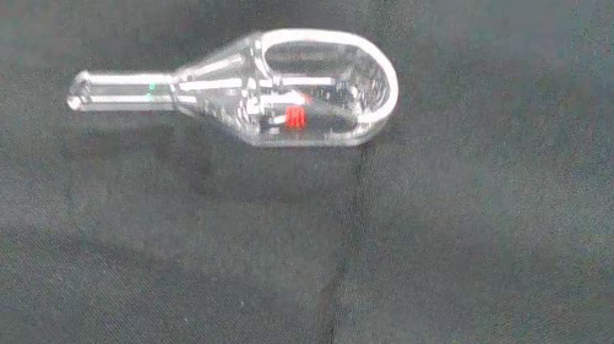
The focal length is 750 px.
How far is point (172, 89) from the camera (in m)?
0.245
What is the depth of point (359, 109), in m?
0.244
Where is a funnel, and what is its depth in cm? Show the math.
Location: (288, 86)
Edge pixels: (71, 88), (397, 88)
Span in the image = 397 - 71 = 326 px
Real span ≈ 10.7 cm
Distance = focal length × real span / span in the image = 750 × 10.7 / 326 = 24.6 cm
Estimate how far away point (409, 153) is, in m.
0.251
